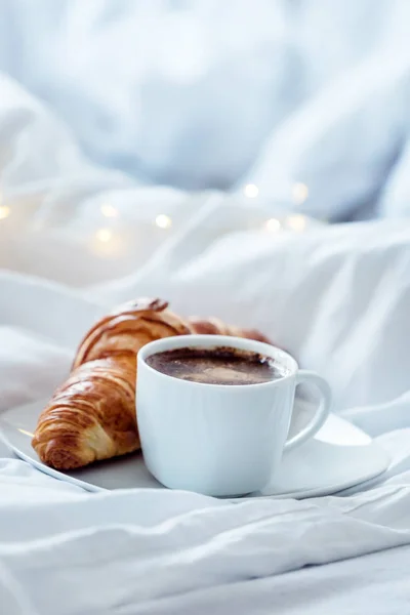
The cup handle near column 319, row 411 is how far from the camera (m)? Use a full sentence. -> Relative to the camera, the cup handle near column 319, row 411 sits at a depth of 0.698 metres.
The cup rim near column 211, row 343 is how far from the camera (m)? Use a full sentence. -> Relative to the camera, the cup rim near column 211, row 343 sits at a depth of 0.706 metres.
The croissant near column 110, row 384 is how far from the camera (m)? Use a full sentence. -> Relative to the camera, the croissant near column 110, row 384 sits at a depth of 0.699 metres.
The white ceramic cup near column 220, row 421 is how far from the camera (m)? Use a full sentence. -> Relative to the camera, the white ceramic cup near column 220, row 421 sits at a depth of 0.639 metres.
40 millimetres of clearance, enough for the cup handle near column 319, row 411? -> yep
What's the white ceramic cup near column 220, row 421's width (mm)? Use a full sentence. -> The white ceramic cup near column 220, row 421 has a width of 100 millimetres.
